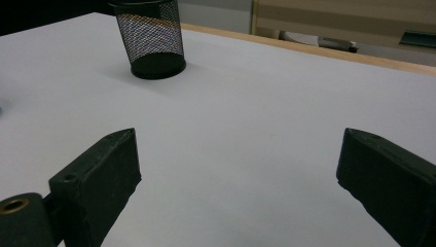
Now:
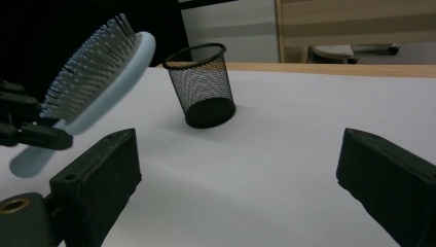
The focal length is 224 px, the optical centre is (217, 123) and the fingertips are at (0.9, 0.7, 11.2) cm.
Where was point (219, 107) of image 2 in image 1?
[169, 61]
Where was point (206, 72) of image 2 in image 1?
[157, 25]
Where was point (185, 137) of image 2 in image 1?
[128, 86]
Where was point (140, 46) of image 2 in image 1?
out of view
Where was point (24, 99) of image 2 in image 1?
out of view
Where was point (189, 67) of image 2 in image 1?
[138, 13]
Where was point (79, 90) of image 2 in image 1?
out of view
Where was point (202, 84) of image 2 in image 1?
[152, 37]
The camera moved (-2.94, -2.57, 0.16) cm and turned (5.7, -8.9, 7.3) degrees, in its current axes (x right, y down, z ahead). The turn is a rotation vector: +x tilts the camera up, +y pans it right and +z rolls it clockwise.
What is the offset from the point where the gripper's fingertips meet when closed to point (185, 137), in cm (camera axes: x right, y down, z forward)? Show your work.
In image 1: (128, 86)
Lens distortion: small
Corrected for the turn = (128, 86) rotated by (-5.7, 8.9, -7.3) degrees = (164, 119)
Shift in x = 164 − 185 = -21 px
Pixels from centre = 164 − 217 = -53 px
Depth = (focal length × move right − pixels from centre × move ahead) / shift = (224 × (-2.94) − (-53) × 0.16) / (-21) = (-658.56 − (-8.48)) / (-21) = -650.08 / (-21) = 31.0 cm
Right of the camera = (x − centre x) × depth / focal length = (185 − 217) × 31.0 / 224 = -4.4 cm
Down from the camera = (y − centre y) × depth / focal length = (137 − 123) × 31.0 / 224 = 1.9 cm
Offset = (right, down, depth) − fingertips = (-4.4, 1.9, 31.0) − (0.9, 0.7, 11.2) = (-5.3, 1.2, 19.8) cm
Between the fingers? no
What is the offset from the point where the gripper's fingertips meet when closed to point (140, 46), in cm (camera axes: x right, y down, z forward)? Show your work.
In image 1: out of view, so can't triangulate
Depth by eye ≈ 16.9 cm
Right of the camera = (x − centre x) × depth / focal length = (140 − 217) × 16.9 / 224 = -5.8 cm
Down from the camera = (y − centre y) × depth / focal length = (46 − 123) × 16.9 / 224 = -5.8 cm
Offset = (right, down, depth) − fingertips = (-5.8, -5.8, 16.9) − (0.9, 0.7, 11.2) = (-6.7, -6.5, 5.7) cm
Between the fingers? no
